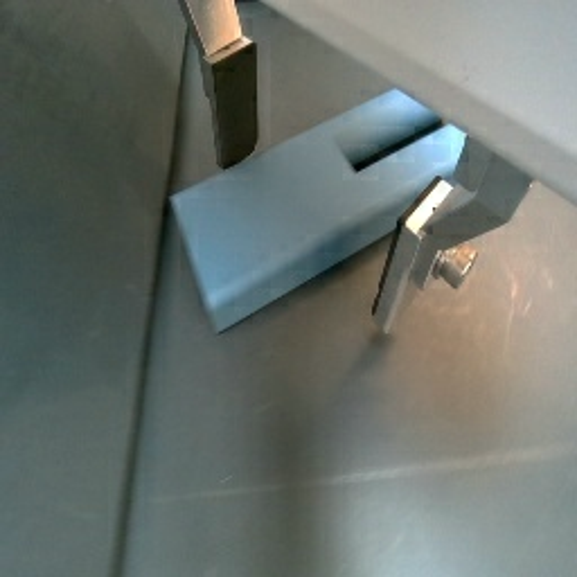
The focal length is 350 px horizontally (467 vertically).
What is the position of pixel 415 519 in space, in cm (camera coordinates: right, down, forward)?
(4.4, 5.7, 11.6)

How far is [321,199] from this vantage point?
14.9 cm

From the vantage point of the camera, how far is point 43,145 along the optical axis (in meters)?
0.13

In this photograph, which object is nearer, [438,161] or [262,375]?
[262,375]

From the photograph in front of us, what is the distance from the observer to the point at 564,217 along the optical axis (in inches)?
6.51

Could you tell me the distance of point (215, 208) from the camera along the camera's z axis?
14.8 centimetres

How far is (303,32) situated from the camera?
23.8cm

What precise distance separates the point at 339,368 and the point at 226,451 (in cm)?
4.9

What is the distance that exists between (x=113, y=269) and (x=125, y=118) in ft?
0.20

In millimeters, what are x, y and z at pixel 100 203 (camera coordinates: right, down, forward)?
(-73, -26, 141)

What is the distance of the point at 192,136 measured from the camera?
198mm

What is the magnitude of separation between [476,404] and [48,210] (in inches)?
6.47

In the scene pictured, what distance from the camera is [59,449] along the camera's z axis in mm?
105

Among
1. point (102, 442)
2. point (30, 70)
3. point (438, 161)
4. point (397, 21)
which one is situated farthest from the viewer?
point (438, 161)

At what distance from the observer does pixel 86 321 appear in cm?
12.3

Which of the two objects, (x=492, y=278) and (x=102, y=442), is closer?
(x=102, y=442)

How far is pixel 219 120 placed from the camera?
160mm

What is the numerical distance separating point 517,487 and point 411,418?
0.04 m

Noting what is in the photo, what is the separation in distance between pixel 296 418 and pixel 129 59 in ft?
0.52

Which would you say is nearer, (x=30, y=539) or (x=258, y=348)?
(x=30, y=539)

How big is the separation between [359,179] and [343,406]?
0.239ft

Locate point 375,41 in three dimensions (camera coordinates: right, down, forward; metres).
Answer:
(0.017, -0.034, 0.065)

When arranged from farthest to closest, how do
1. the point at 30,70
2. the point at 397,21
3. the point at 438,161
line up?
1. the point at 438,161
2. the point at 30,70
3. the point at 397,21
